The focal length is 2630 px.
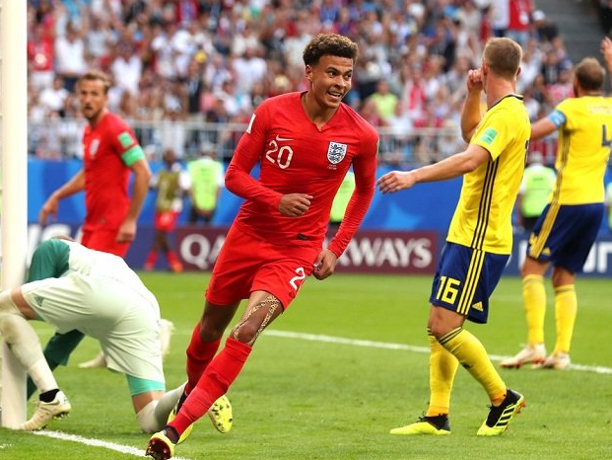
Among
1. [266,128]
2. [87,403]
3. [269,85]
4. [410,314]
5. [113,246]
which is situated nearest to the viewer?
[266,128]

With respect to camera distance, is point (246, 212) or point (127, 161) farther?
point (127, 161)

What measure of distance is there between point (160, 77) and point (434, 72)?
261 inches

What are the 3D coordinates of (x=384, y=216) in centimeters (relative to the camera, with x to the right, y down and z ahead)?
(143, -24, 4763)

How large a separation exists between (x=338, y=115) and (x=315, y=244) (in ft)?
2.26

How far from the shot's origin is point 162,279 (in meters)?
39.7

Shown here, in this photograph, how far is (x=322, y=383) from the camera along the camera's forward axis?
1938 cm

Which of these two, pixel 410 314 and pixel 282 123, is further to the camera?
pixel 410 314

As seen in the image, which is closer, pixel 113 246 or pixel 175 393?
pixel 175 393

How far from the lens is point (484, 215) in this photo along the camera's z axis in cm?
1506

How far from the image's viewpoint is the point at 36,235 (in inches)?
1623

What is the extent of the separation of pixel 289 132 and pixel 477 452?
1905mm

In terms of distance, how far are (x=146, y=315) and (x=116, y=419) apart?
1356 mm

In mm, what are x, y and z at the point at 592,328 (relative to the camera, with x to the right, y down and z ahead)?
(3057, 1045, 28027)

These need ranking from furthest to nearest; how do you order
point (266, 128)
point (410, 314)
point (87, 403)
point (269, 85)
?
point (269, 85), point (410, 314), point (87, 403), point (266, 128)

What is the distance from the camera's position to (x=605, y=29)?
61681 millimetres

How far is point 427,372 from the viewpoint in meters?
20.7

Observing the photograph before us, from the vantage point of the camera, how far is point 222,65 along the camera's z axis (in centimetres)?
4981

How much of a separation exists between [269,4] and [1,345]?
38.6 metres

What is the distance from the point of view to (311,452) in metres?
13.5

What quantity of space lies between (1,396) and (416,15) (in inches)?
1634

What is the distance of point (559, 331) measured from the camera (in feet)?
68.7

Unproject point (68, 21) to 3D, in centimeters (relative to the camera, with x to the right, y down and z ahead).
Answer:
(-433, -380, 4792)
